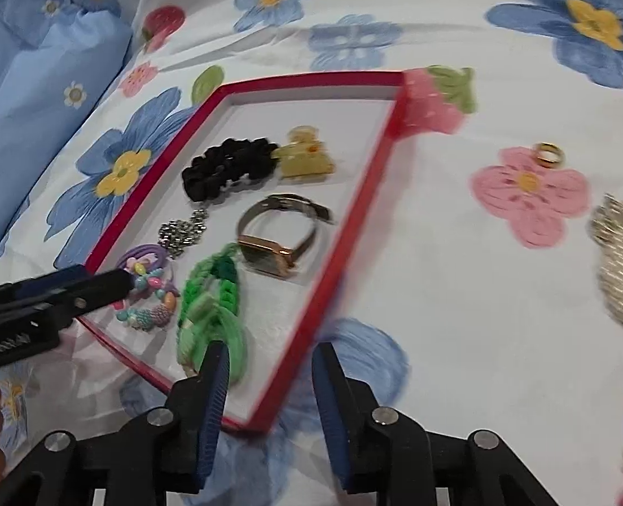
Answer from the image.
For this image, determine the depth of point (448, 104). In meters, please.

Somewhere near 0.25 meters.

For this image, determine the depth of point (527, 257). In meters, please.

Somewhere near 0.17 meters.

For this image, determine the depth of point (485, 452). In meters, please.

Somewhere near 0.07 meters.

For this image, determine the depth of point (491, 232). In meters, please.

Somewhere near 0.18 meters.

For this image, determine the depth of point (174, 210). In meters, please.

Somewhere near 0.29 meters.

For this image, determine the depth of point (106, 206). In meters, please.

Somewhere near 0.34 meters.

